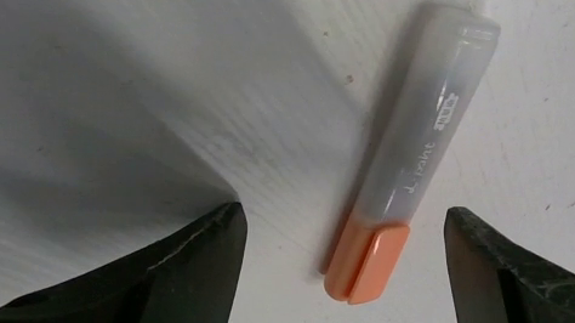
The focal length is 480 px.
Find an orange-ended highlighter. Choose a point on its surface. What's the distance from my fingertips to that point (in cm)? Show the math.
Where the fingertips would meet: pixel (342, 216), depth ≈ 14.9 cm
Orange-ended highlighter: pixel (459, 41), depth ≈ 13.0 cm
Ahead = object depth - fingertip depth = 13.0 - 14.9 = -1.9 cm
Right of the fingertips ≈ 3.3 cm
Down from the fingertips ≈ -5.0 cm
Distance = sqrt(ahead^2 + right^2 + down^2) = sqrt((-1.9)^2 + 3.3^2 + (-5.0)^2) = 6.3 cm
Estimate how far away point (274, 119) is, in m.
0.134
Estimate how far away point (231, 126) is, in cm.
12.9
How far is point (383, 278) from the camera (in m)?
0.180
